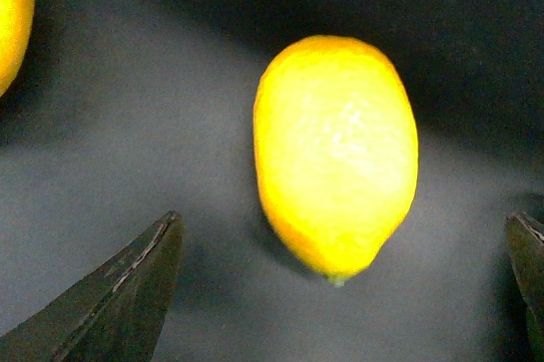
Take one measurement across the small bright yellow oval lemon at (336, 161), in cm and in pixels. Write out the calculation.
Physical size: about 5.7 cm
Edges: (255, 161), (418, 161)
Apparent size = 418 - 255 = 163 px
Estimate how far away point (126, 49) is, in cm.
17.5
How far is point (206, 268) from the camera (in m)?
0.16
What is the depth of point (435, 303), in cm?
17.3
